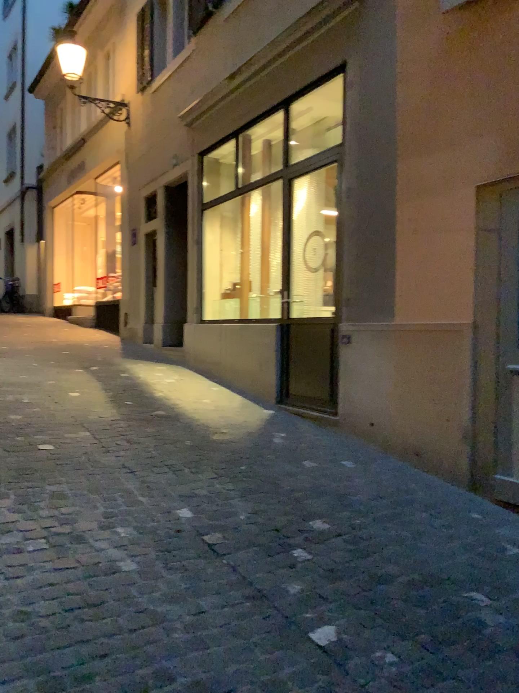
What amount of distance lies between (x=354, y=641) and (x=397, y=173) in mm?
3289

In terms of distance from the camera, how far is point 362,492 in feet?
11.9

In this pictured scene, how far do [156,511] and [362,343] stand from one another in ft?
7.40

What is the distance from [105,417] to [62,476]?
4.56 feet

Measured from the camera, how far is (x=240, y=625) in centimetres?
226

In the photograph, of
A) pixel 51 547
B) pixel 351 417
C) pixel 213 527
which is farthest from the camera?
pixel 351 417

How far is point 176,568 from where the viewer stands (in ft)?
8.65

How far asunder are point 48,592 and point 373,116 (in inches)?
158

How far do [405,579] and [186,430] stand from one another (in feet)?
8.09

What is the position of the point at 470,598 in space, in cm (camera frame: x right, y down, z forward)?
(94, 115, 254)

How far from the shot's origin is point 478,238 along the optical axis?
12.0 ft

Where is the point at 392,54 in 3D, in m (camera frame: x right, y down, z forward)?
(1.03, -2.20, 4.42)

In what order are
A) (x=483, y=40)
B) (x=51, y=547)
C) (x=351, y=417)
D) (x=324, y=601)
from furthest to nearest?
(x=351, y=417)
(x=483, y=40)
(x=51, y=547)
(x=324, y=601)

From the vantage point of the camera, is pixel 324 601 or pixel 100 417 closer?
pixel 324 601

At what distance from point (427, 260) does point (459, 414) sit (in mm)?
1107

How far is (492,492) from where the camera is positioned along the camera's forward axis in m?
3.61

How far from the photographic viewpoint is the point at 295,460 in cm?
418

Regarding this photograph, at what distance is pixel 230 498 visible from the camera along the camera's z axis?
137 inches

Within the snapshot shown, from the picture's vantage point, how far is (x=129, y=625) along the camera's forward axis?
7.11ft

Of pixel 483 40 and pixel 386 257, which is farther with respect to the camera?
pixel 386 257

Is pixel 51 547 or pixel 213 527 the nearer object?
pixel 51 547

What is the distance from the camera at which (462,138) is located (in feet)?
12.5

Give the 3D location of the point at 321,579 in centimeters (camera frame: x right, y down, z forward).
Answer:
(29, 111, 265)
